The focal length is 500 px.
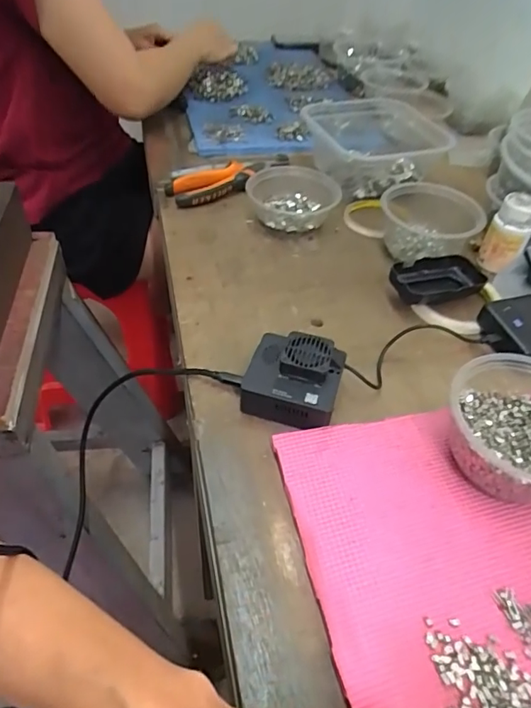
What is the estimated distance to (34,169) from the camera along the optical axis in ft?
2.534

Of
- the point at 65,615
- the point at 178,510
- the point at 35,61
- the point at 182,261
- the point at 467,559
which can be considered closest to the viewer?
the point at 65,615

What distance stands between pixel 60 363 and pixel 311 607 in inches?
23.70

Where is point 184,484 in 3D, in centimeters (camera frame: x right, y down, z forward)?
(-17.9, 28.9, 110.8)

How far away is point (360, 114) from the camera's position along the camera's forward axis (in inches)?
29.31

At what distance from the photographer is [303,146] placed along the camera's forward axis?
0.759 m

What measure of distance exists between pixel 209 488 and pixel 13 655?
158 millimetres

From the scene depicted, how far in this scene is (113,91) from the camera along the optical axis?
803 mm

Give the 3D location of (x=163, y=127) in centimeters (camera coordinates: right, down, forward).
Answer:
(-15.5, -34.6, 76.6)

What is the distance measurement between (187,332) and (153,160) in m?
0.387

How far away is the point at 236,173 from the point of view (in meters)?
0.656

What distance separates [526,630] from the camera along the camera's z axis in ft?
1.021

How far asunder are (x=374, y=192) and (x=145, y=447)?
66.6 cm

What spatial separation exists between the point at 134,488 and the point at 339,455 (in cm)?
85.0

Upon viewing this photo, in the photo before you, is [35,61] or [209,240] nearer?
[209,240]

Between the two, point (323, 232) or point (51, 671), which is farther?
point (323, 232)

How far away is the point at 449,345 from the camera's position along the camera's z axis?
0.495 metres

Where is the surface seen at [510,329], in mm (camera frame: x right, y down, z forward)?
(236, -23, 482)

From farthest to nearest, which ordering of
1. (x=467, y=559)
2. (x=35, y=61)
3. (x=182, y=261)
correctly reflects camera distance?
1. (x=35, y=61)
2. (x=182, y=261)
3. (x=467, y=559)

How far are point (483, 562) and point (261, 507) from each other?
0.514ft

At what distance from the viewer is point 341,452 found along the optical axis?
15.53 inches

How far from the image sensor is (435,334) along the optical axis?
502mm

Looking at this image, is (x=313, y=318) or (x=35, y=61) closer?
(x=313, y=318)
